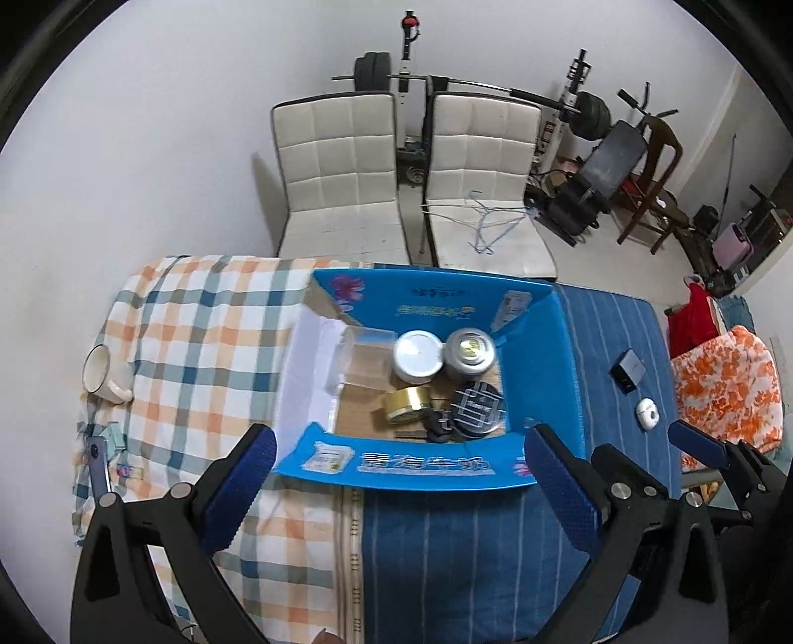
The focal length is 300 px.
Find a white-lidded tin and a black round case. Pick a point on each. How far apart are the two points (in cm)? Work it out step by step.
White-lidded tin: pixel (418, 355), depth ≈ 41.4 cm
Black round case: pixel (479, 409), depth ≈ 38.9 cm
Offset across the image ≈ 10.7 cm
Depth offset = 41.4 - 38.9 = 2.5 cm
Total distance = √(offset across the image² + depth offset²) = √(10.7² + 2.5²) = 11.0 cm
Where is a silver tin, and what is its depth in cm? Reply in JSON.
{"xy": [470, 353], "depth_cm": 39.6}
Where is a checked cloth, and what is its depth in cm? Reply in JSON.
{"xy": [198, 327], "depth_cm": 45.8}
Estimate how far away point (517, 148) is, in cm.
88.8
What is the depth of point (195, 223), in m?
0.705
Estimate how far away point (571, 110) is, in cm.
121.6
